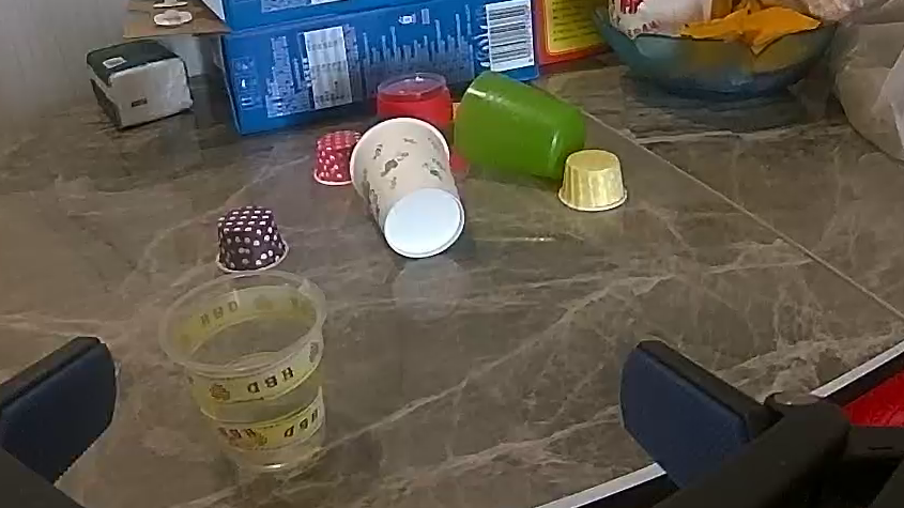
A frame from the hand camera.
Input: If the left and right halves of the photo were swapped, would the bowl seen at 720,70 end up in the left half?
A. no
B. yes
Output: B
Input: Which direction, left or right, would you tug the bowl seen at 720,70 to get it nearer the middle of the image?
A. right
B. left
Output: B
